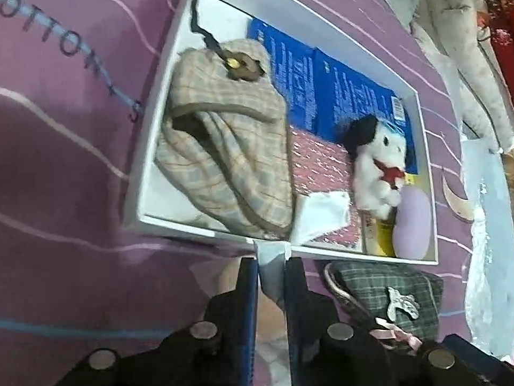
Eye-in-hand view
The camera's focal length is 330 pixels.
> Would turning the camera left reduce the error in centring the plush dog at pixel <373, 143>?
No.
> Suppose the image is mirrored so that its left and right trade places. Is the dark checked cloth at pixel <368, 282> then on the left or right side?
Left.
